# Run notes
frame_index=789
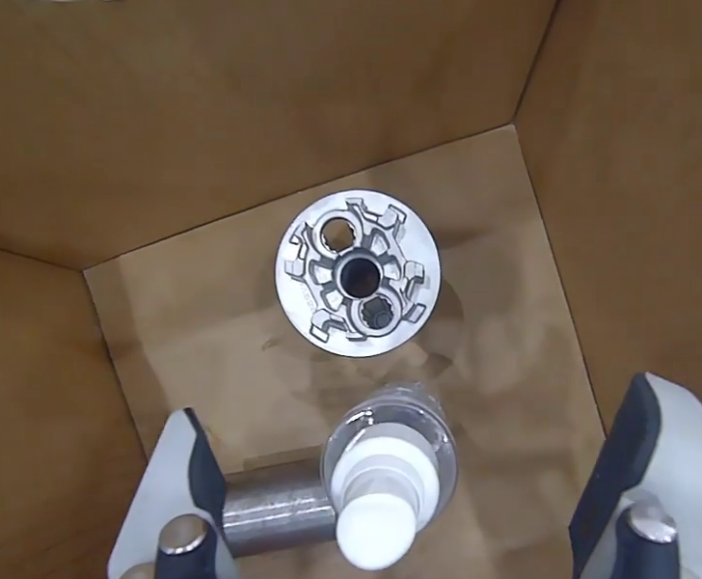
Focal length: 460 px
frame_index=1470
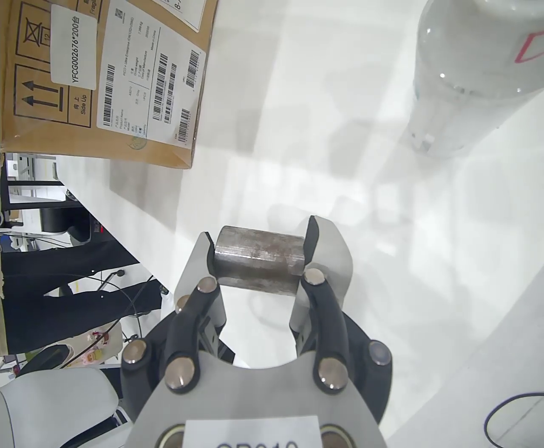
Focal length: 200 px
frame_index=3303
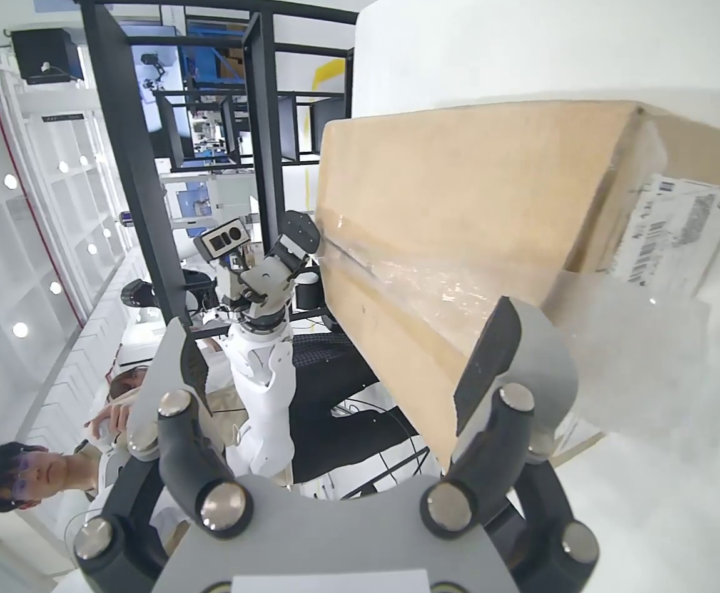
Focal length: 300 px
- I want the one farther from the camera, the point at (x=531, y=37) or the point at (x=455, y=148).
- the point at (x=531, y=37)
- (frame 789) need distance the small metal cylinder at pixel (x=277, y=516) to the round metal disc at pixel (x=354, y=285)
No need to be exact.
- 97 mm
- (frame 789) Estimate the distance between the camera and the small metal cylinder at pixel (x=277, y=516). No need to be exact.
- 180 mm
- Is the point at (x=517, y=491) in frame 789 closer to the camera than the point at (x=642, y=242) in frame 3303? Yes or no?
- no
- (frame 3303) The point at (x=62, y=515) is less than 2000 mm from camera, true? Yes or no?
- no
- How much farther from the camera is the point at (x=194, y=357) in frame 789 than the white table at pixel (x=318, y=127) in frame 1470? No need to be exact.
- 72 mm
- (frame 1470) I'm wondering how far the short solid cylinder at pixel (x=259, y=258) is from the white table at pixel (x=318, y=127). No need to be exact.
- 118 mm
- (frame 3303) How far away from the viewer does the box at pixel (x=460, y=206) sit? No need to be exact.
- 160 mm
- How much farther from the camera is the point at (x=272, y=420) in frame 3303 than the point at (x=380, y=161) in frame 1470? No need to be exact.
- 410 mm
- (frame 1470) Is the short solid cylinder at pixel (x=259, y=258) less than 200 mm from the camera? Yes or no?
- yes
